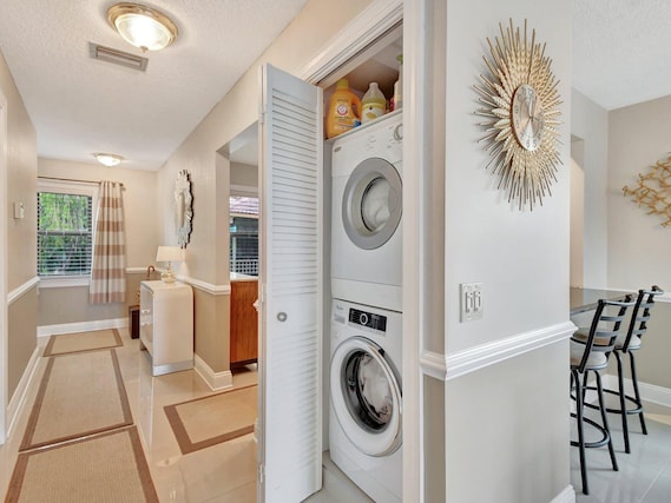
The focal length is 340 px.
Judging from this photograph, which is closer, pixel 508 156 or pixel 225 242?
pixel 508 156

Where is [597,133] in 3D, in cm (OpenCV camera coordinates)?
(223, -101, 299)

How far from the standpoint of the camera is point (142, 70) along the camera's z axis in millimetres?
2353

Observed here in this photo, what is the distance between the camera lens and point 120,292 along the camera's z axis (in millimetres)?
5082

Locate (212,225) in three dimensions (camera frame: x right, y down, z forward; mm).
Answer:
(-1099, -232, 3061)

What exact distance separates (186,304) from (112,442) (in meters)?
1.51

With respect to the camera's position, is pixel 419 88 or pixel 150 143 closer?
pixel 419 88

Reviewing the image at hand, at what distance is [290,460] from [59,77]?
3.02 m

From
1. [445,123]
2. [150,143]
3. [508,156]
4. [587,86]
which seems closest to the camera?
[445,123]

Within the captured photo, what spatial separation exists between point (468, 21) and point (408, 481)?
1.53 metres

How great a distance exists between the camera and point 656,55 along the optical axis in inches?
89.7

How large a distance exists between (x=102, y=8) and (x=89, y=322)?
15.3ft

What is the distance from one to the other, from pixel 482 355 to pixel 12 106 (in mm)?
3483

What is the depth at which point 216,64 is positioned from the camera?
2.31m

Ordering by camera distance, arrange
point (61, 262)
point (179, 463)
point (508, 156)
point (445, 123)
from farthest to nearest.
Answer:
point (61, 262), point (179, 463), point (508, 156), point (445, 123)

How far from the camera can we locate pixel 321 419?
1730 mm

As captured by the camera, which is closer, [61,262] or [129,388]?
[129,388]

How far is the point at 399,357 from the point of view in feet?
4.63

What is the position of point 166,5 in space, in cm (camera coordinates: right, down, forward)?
(-86, -125, 173)

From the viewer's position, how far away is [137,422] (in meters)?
2.42

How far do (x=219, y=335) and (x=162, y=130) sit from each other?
2.22 meters

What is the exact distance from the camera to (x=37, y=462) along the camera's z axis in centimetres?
194

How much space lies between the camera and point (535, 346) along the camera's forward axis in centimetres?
142
